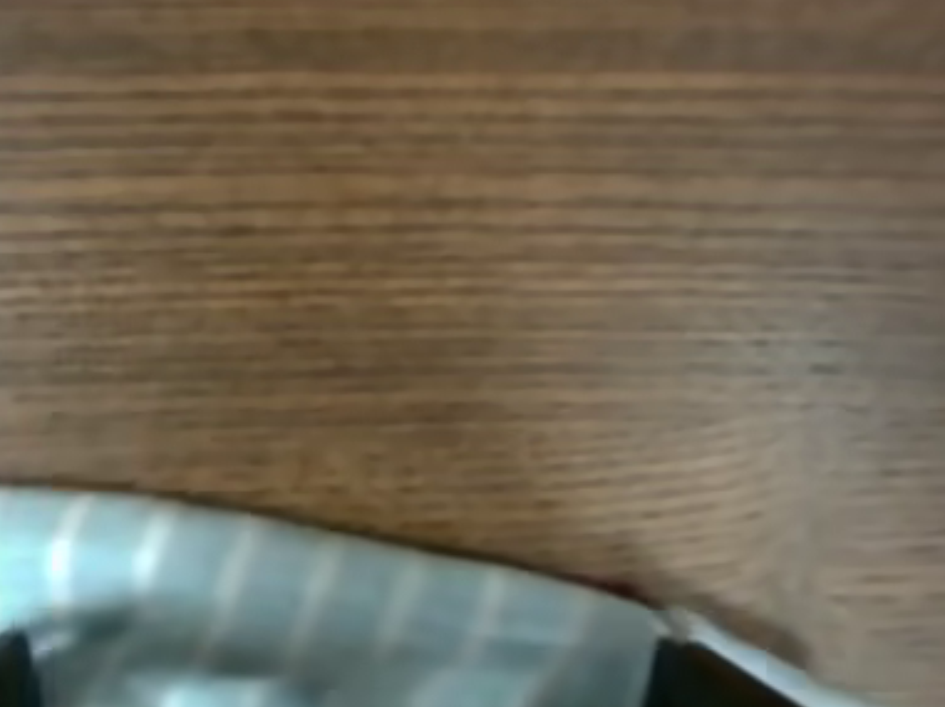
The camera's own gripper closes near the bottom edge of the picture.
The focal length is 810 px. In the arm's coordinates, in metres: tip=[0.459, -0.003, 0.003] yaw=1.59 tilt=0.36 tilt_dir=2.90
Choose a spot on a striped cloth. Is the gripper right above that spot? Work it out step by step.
Striped cloth: at (311, 678)
Where the gripper would land: (354, 646)
Error right in the picture ≈ -0.006 m
Error up in the picture ≈ -0.005 m
Picture right, in the arm's axes = (cos(yaw), sin(yaw)) = (cos(1.59), sin(1.59)) = (-0.019, 1.000)
Picture up, in the arm's axes = (-sin(yaw), cos(yaw)) = (-1.000, -0.019)
Move = error right × picture right + error up × picture up = -0.006 × (-0.019, 1.000) + (-0.005) × (-1.000, -0.019) = (0.005, -0.006) m
New position = tip + move = (0.459, -0.003) + (0.005, -0.006) = (0.464, -0.009) m
Length of the move = √(0.005² + (-0.006)²) = 0.008 m
Lined up (within 0.02 m)? 0.008 < 0.02, so yes
